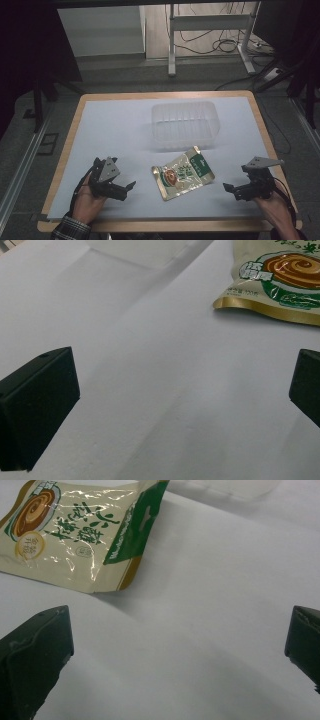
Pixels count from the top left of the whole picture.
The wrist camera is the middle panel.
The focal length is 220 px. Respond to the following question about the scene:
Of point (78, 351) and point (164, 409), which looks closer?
point (164, 409)

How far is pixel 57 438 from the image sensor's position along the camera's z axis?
15.3 cm

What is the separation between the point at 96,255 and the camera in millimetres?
277

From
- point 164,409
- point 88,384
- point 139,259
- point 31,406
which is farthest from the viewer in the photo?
point 139,259

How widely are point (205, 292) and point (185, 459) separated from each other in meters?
0.144

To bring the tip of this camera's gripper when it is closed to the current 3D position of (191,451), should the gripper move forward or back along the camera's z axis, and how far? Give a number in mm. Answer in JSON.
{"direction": "forward", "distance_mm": 18}

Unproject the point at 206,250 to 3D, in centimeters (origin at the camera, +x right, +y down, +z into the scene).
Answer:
(5.1, -12.0, 23.4)

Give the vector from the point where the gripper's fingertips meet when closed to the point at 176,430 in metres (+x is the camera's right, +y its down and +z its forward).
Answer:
(-0.004, 0.043, 0.027)

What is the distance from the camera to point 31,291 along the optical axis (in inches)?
10.37

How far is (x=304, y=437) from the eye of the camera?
120mm

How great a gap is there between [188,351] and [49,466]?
12.4cm

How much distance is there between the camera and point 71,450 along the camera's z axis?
0.480 ft

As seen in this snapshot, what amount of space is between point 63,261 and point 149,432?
0.841 ft

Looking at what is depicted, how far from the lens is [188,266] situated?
0.226 meters

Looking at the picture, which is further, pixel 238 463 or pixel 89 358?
pixel 89 358

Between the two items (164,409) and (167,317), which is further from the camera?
(167,317)

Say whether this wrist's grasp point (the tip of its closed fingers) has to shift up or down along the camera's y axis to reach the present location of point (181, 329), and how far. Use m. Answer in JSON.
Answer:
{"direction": "up", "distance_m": 0.028}

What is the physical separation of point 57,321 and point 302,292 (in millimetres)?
221

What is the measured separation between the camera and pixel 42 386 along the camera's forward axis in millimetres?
72

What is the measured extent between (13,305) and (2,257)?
13.4 cm

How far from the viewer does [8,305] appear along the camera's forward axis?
0.843ft

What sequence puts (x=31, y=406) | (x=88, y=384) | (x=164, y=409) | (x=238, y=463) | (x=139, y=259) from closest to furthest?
(x=31, y=406) < (x=238, y=463) < (x=164, y=409) < (x=88, y=384) < (x=139, y=259)

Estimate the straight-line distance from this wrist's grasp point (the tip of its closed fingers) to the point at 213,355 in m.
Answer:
0.057

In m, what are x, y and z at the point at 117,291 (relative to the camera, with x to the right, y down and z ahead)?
(-0.044, -0.072, 0.228)

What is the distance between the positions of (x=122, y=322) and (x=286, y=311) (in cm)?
13.7

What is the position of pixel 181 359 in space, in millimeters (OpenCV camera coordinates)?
(17, 0, 166)

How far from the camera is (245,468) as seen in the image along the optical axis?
11.8 cm
